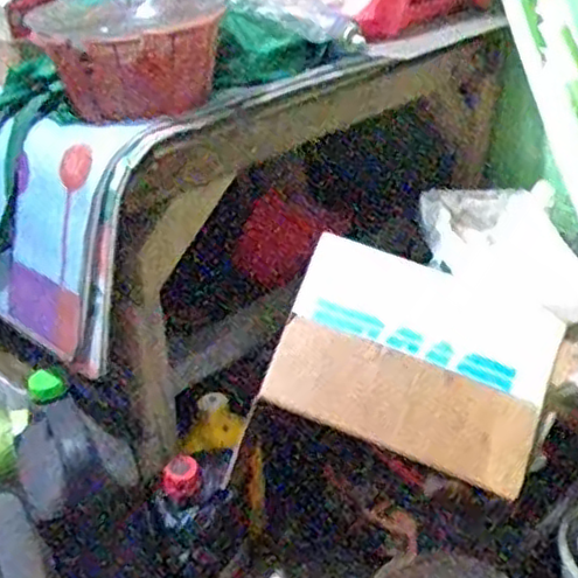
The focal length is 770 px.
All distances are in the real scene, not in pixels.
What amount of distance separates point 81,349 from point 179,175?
216 mm

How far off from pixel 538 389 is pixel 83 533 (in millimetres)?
504

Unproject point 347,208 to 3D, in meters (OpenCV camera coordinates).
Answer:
(0.080, -0.111, 1.048)

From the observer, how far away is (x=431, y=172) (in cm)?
111.8

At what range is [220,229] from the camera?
2.947 ft

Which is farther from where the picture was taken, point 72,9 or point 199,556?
point 199,556

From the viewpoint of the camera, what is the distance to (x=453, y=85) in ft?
3.516

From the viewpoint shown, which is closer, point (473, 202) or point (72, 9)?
point (72, 9)

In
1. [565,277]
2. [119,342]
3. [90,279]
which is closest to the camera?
[90,279]

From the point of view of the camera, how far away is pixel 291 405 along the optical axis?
778 mm

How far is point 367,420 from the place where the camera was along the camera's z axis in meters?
0.770

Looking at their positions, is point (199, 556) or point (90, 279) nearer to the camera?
point (90, 279)

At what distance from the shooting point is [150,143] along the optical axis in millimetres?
729

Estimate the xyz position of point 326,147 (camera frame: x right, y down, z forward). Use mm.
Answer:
(48, -181, 968)

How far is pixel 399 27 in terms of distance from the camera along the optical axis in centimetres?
105.8

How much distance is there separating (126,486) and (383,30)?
26.70 inches

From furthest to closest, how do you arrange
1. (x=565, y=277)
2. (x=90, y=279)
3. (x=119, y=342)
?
(x=565, y=277), (x=119, y=342), (x=90, y=279)

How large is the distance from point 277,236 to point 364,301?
194 millimetres

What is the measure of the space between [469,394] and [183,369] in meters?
0.375

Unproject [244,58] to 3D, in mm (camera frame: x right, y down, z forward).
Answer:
(-50, -256, 835)

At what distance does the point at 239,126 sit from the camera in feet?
2.690

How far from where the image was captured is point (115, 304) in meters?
0.815

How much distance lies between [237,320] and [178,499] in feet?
0.772
